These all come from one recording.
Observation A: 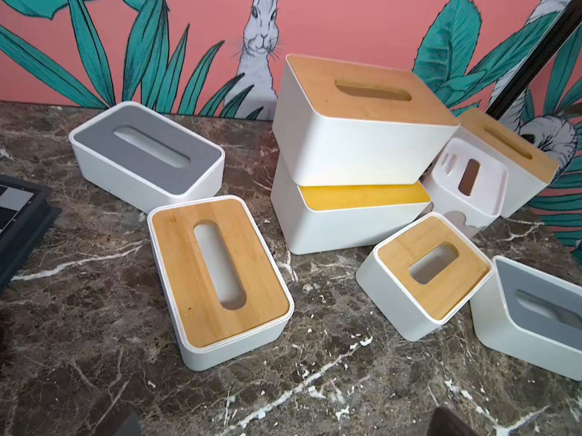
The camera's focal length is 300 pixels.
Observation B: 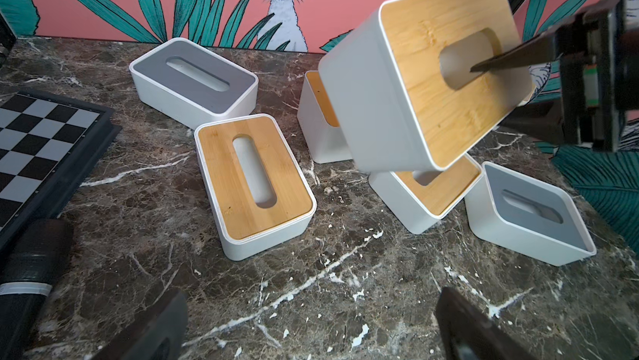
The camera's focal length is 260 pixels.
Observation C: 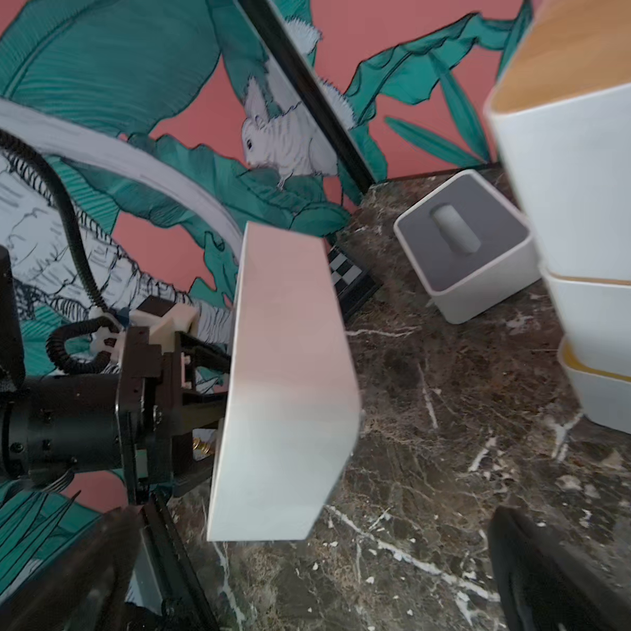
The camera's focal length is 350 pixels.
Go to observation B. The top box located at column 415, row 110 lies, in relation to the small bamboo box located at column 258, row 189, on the right side of it in the image.
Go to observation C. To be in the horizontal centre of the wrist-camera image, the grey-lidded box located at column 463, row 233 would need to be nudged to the left.
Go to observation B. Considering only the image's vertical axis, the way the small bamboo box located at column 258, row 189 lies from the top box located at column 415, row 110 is down.
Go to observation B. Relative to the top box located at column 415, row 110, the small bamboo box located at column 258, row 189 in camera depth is farther.
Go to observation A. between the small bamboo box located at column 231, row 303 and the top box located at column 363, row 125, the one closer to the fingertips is the small bamboo box.
